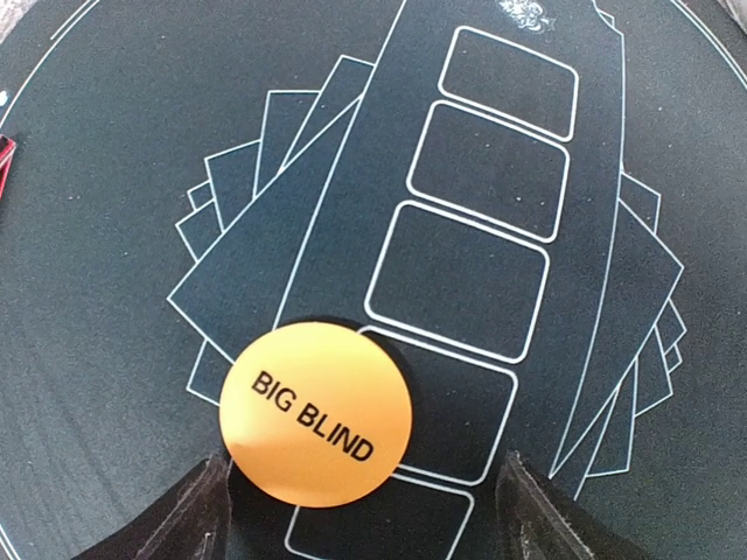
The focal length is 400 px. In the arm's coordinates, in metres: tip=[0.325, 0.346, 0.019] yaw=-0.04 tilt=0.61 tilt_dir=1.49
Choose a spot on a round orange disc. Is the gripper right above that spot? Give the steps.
Round orange disc: pixel (318, 407)
Going straight down, the gripper lands at: (364, 483)
Offset right in the image: about -0.011 m
Offset up in the image: about 0.022 m
Image right, in the arm's axes = (cos(yaw), sin(yaw)) = (cos(-0.04), sin(-0.04)) = (0.999, -0.040)
Image up, in the arm's axes = (-sin(yaw), cos(yaw)) = (0.040, 0.999)
Move = offset right * image right + offset up * image up = -0.011 * (0.999, -0.040) + 0.022 * (0.040, 0.999) = (-0.010, 0.022) m
Target = tip + move = (0.325, 0.346) + (-0.010, 0.022) = (0.315, 0.368) m
Distance to move = sqrt((-0.010)^2 + 0.022^2) = 0.024 m
Lined up (within 0.02 m)? 0.024 >= 0.02, so no
